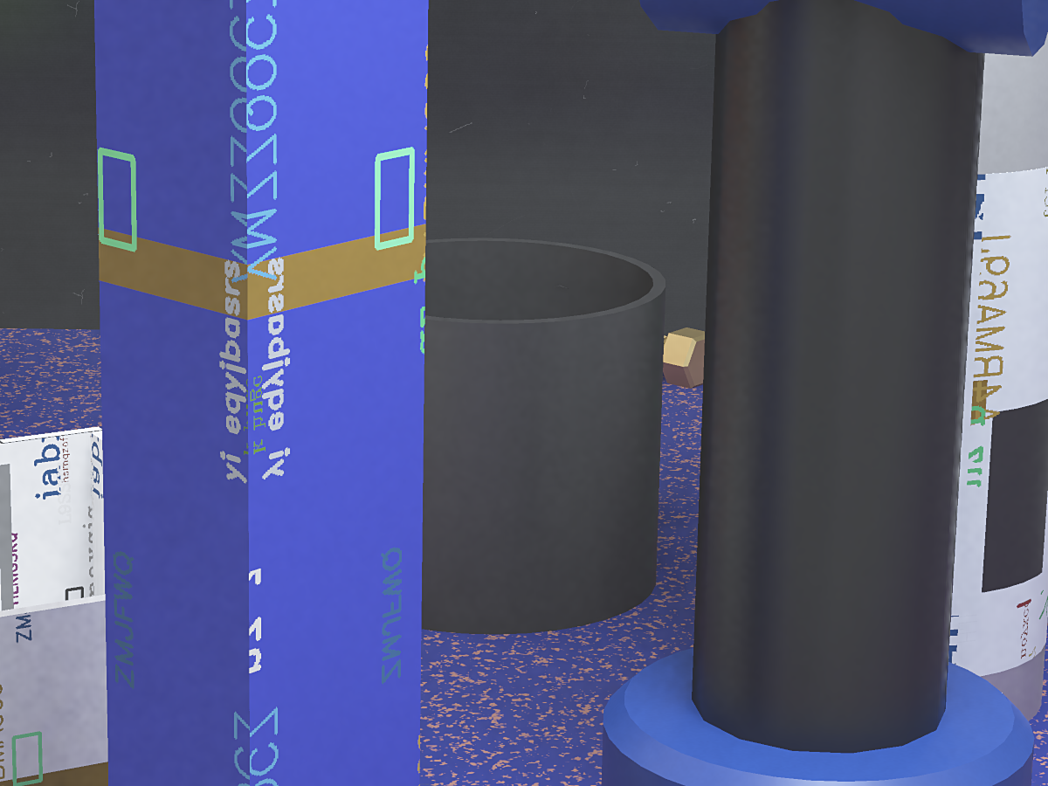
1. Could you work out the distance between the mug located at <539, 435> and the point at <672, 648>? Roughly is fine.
6 cm
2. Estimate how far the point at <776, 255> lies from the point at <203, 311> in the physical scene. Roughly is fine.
12 cm
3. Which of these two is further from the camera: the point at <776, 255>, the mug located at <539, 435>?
the mug located at <539, 435>
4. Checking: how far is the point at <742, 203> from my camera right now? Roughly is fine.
58 cm
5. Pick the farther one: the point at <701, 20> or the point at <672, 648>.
the point at <672, 648>
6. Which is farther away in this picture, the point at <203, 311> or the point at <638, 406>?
the point at <638, 406>
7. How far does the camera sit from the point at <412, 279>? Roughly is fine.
53 cm
